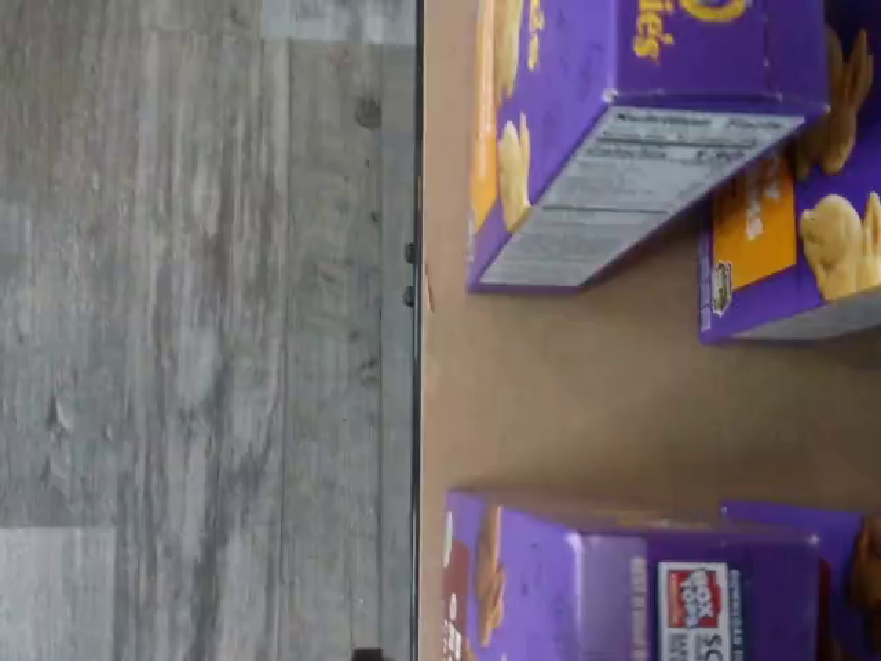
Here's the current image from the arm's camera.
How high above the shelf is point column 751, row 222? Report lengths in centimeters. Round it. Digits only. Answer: 5
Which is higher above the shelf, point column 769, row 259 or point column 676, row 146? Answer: point column 676, row 146
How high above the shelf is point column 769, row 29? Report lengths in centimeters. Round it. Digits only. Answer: 20
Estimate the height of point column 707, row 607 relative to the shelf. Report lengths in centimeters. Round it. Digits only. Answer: 20
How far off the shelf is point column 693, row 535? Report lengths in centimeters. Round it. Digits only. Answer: 20
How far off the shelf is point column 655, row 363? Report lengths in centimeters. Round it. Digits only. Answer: 0
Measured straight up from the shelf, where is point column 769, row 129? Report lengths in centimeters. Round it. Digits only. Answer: 19
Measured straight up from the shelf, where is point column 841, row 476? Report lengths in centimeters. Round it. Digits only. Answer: 0
